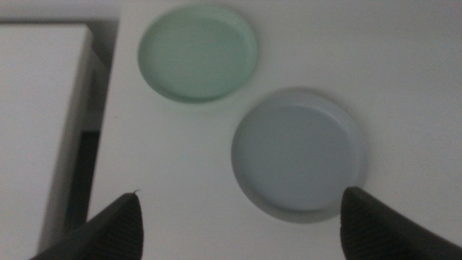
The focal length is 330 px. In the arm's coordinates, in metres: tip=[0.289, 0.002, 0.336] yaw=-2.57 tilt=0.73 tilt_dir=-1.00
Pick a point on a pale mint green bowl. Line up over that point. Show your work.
Pale mint green bowl: pixel (198, 48)
Spot straight below the gripper: (241, 237)
Offset right in the picture ≈ -0.055 m
Offset up in the picture ≈ 0.293 m
Picture right, in the arm's axes = (cos(yaw), sin(yaw)) = (cos(-2.57), sin(-2.57)) = (-0.841, -0.541)
Picture up, in the arm's axes = (-sin(yaw), cos(yaw)) = (0.541, -0.841)
Move = offset right * picture right + offset up * picture up = -0.055 * (-0.841, -0.541) + 0.293 * (0.541, -0.841) = (0.205, -0.217) m
Goal = tip + move = (0.289, 0.002) + (0.205, -0.217) = (0.494, -0.215) m
Distance to move = sqrt(0.205^2 + (-0.217)^2) = 0.299 m
Lined up to begin with (within 0.02 m)? 0.299 >= 0.02, so no
